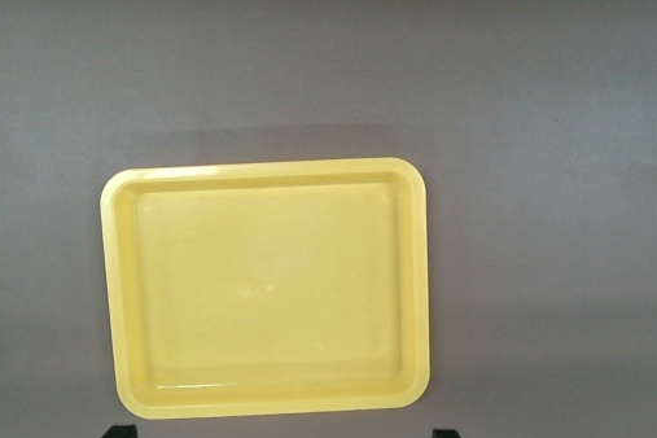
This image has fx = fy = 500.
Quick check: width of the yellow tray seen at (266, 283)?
About 33.1 centimeters
